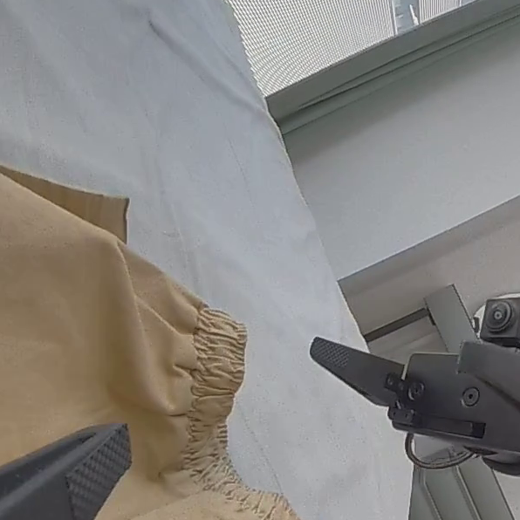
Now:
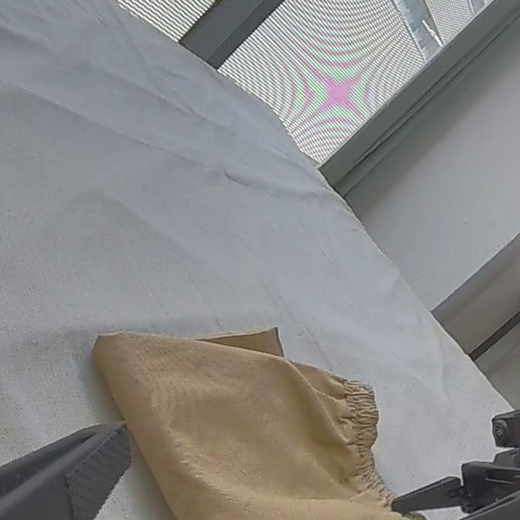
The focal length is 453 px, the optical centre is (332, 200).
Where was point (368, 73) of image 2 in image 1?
[344, 19]
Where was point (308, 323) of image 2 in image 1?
[189, 228]
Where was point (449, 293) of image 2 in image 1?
[358, 269]
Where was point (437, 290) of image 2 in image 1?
[347, 261]
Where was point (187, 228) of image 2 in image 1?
[58, 33]
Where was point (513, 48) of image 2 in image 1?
[497, 47]
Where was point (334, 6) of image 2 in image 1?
out of view
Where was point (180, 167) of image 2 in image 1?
out of view
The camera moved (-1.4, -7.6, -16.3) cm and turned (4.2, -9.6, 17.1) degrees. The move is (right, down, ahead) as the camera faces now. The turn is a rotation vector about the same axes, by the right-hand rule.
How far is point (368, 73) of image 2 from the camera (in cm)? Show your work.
Same point in image 1: (344, 19)
Lens distortion: too large to triangulate
Depth ≈ 203.7 cm
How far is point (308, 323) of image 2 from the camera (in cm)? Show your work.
Same point in image 1: (189, 228)
Lens distortion: small
With the camera's turn undone = (189, 228) rotated by (-4.2, 9.6, -17.1) degrees = (286, 288)
Parallax in y = 288 - 323 = -35 px
Pixels from centre = 288 - 200 = 88 px
Depth = (focal length · move down - pixels from centre · move ahead) / parallax = (453 · (-7.6) - 88 · (-16.3)) / (-35) = (-3442.8 - (-1434.4)) / (-35) = -2008.4 / (-35) = 57.4 cm
